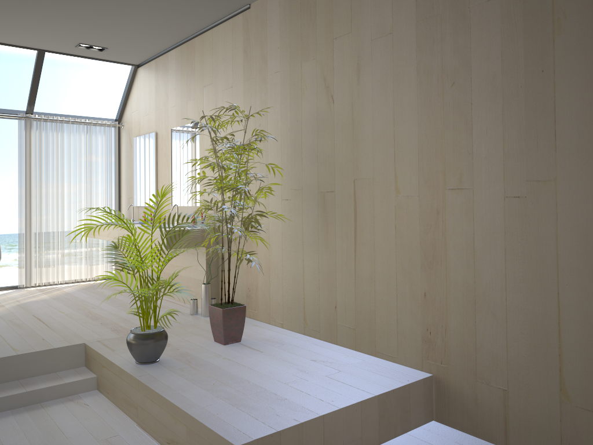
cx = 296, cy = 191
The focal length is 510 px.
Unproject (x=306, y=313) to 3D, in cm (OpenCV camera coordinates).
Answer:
(8, 93, 390)

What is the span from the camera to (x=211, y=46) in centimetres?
503

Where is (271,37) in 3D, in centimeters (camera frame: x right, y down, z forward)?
(-20, -128, 426)

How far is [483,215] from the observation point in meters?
2.75

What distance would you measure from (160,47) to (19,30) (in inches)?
54.5

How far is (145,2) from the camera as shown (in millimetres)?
4427

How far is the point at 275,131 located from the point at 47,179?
355 cm

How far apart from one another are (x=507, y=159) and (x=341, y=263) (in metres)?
1.40

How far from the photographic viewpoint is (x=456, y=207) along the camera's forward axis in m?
2.88

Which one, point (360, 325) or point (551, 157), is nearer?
point (551, 157)

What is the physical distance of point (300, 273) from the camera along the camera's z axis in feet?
13.0

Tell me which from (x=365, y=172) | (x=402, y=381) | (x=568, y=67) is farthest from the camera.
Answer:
(x=365, y=172)

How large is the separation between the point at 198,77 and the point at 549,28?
3.57 m

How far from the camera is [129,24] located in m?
4.97

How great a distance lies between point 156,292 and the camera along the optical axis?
3328mm

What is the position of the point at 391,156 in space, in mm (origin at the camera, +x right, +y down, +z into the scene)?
(604, -222, 3249)

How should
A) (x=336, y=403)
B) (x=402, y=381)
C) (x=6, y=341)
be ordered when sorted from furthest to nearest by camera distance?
1. (x=6, y=341)
2. (x=402, y=381)
3. (x=336, y=403)

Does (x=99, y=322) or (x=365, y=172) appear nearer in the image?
(x=365, y=172)

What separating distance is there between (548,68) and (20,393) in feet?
11.8

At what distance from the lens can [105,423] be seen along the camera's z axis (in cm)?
300

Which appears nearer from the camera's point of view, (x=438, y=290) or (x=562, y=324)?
(x=562, y=324)

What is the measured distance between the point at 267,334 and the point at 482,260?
1846 mm

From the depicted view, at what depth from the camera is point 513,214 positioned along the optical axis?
262cm
